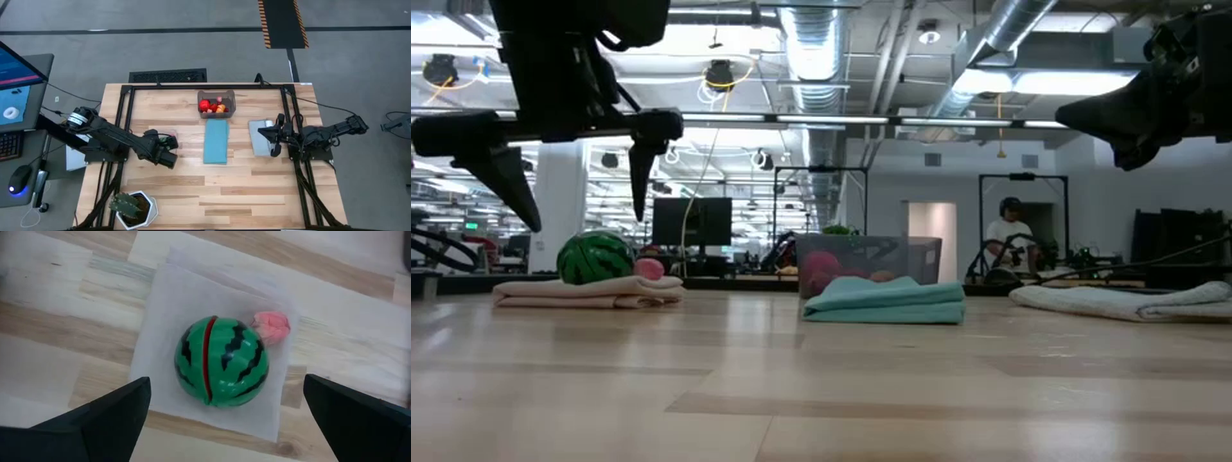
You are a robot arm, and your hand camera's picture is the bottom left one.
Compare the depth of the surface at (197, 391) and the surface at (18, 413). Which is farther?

surface at (18, 413)

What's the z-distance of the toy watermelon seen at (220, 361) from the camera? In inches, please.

5

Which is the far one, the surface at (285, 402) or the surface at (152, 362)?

surface at (285, 402)

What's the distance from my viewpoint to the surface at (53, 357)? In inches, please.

7

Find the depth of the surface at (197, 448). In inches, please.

7

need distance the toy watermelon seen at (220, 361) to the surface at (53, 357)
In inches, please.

6

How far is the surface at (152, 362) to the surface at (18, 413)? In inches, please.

4

